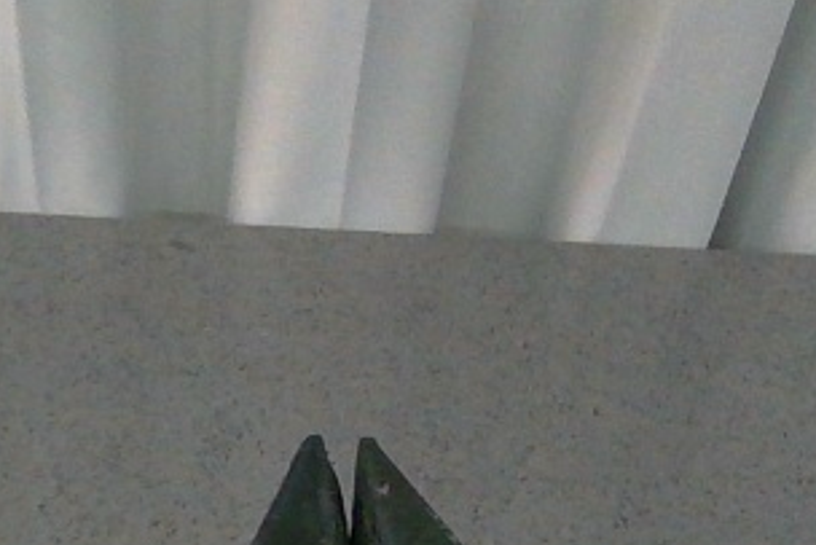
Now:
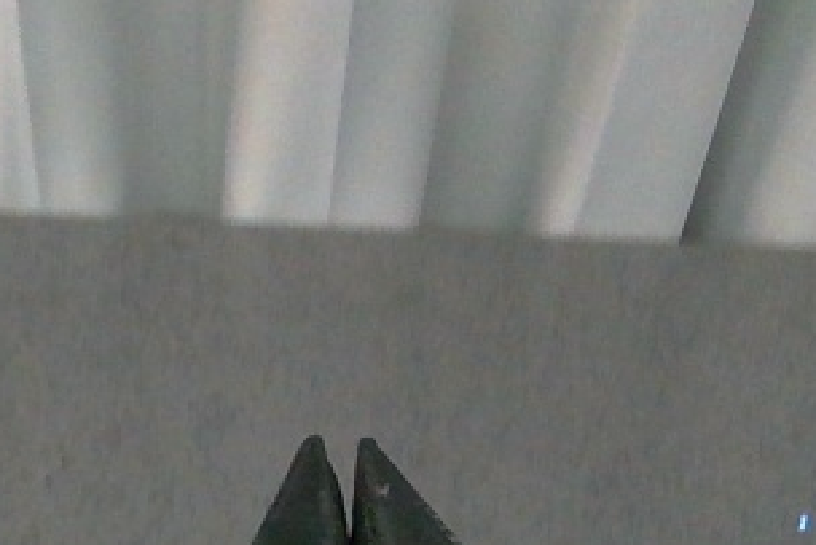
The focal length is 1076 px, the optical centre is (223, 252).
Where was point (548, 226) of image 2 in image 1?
[571, 233]
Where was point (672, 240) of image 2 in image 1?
[700, 248]
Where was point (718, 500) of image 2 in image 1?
[754, 533]
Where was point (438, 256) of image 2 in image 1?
[455, 263]
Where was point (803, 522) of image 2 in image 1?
out of view
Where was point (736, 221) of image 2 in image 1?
[769, 229]
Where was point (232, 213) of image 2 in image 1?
[239, 215]
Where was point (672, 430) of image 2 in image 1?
[704, 455]
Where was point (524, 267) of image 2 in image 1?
[545, 276]
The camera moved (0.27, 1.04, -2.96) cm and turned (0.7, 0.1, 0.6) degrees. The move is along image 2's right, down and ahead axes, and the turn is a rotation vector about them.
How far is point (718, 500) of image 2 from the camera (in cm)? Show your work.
Match in image 1: (754, 533)
Lens distortion: small
Corrected for the turn = (754, 533) rotated by (-0.7, -0.1, -0.6) degrees = (756, 541)
Parallax in y = 541 − 500 = 41 px
Pixels from centre = 541 − 252 = 289 px
Depth = (focal length × move down − pixels from centre × move ahead) / parallax = (1076 × 1.04 − 289 × (-2.96)) / 41 = (1119.04 − (-855.44)) / 41 = 1974.48 / 41 = 48.2 cm
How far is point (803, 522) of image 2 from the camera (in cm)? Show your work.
Match in image 1: out of view, so can't triangulate
Estimated depth ≈ 46.9 cm
